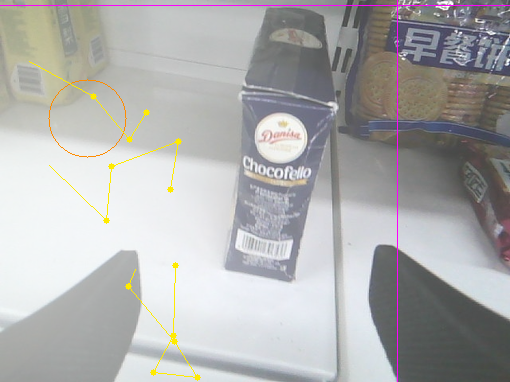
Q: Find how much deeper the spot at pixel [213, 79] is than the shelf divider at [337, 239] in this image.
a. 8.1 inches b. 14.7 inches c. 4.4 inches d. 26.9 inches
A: a
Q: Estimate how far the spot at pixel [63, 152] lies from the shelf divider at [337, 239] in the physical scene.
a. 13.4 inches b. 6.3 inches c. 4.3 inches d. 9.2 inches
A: d
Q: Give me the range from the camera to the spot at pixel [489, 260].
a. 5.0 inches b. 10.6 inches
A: b
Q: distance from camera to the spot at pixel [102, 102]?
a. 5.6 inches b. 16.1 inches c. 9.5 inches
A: b
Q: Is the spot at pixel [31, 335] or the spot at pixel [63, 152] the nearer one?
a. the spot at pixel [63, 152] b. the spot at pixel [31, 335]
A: b
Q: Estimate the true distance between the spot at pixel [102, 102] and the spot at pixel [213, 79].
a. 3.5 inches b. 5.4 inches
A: b
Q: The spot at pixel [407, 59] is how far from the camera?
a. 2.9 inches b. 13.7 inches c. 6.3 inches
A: b
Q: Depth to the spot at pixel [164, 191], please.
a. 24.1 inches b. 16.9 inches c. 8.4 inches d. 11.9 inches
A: d
